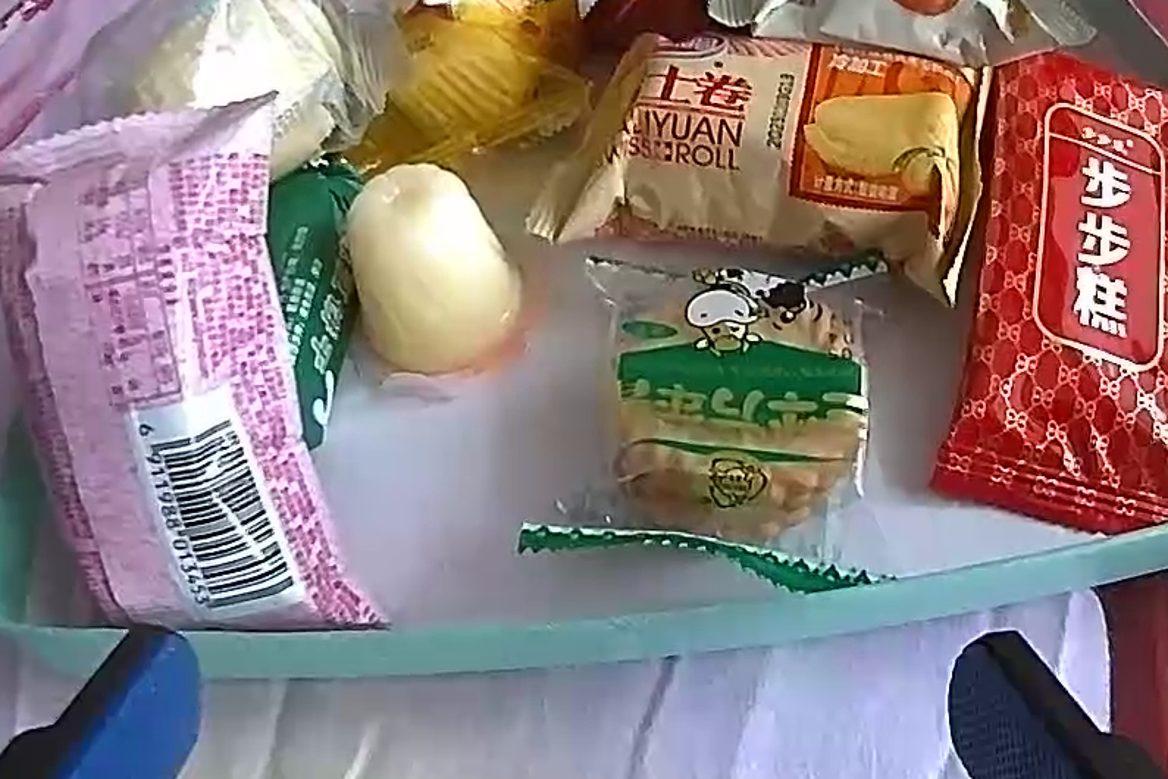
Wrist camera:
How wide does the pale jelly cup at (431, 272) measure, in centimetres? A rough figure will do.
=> 3 centimetres
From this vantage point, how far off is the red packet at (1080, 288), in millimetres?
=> 164 millimetres
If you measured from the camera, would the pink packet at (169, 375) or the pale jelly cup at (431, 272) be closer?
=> The pink packet
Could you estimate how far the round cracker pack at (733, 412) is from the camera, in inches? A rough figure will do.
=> 6 inches
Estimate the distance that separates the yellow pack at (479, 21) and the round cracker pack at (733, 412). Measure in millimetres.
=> 119 millimetres
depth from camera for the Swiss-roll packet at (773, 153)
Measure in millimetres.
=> 173 millimetres
